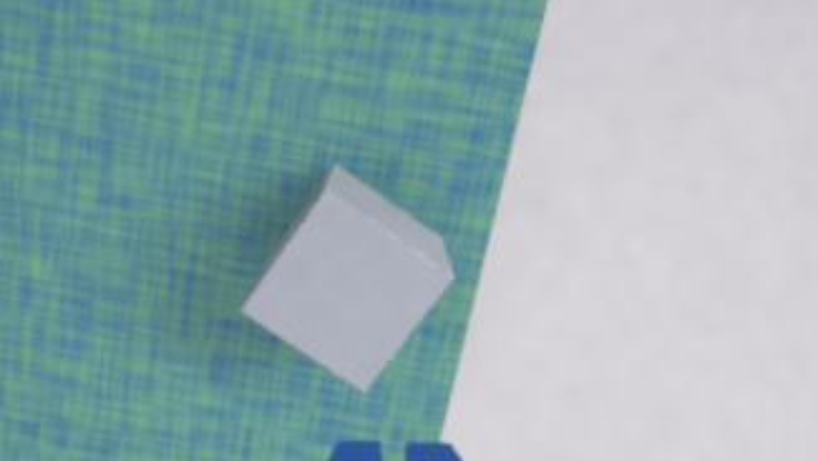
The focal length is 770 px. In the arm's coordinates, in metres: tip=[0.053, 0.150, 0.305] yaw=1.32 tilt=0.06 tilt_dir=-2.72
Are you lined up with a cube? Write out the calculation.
Cube: pixel (351, 280)
Going straight down, the gripper lands at: (386, 172)
Error right in the image ≈ -0.012 m
Error up in the image ≈ -0.029 m
Image right, in the arm's axes = (cos(yaw), sin(yaw)) = (cos(1.32), sin(1.32)) = (0.248, 0.969)
Image up, in the arm's axes = (-sin(yaw), cos(yaw)) = (-0.969, 0.248)
Move = error right · image right + error up · image up = -0.012 · (0.248, 0.969) + (-0.029) · (-0.969, 0.248) = (0.025, -0.019) m
New position = tip + move = (0.053, 0.150) + (0.025, -0.019) = (0.078, 0.131) m
Distance to move = √(0.025² + (-0.019)²) = 0.031 m
Lined up (within 0.02 m)? 0.031 ≥ 0.02, so no
